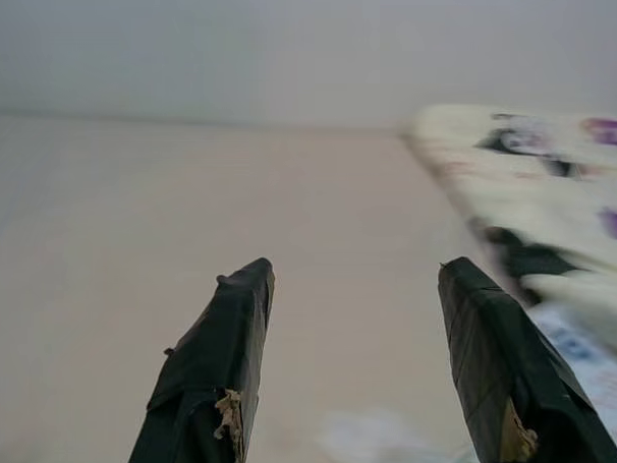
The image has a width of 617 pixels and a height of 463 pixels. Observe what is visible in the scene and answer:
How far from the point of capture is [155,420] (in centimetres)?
6.2

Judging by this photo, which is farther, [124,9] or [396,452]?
[124,9]

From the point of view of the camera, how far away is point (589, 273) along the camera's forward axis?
20.65 inches

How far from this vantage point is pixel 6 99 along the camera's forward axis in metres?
0.92

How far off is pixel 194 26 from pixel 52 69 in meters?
0.33

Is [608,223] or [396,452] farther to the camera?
[608,223]

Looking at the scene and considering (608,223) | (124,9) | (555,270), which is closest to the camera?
(555,270)

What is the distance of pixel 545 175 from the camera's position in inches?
29.58

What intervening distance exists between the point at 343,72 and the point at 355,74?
1.08 inches

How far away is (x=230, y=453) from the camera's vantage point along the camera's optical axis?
69 millimetres

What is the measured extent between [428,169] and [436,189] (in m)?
0.07

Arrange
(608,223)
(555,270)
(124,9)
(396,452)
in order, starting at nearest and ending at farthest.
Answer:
(396,452), (555,270), (608,223), (124,9)

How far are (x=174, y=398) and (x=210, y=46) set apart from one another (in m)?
0.92

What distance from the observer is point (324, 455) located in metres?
0.38

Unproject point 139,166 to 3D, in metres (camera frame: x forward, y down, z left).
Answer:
(0.791, -0.124, 0.321)

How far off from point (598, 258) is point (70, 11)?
102.7cm

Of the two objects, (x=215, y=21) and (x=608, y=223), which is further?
(x=215, y=21)

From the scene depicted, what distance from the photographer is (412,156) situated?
87.4 cm

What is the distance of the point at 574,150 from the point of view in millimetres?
853

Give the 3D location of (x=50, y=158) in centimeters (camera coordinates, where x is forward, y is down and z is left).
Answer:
(80.0, -14.2, 49.8)

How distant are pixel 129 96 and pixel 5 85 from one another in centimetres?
26.2

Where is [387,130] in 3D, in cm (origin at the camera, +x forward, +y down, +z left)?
(96.8, -23.7, -18.6)

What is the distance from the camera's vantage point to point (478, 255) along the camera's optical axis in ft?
2.02
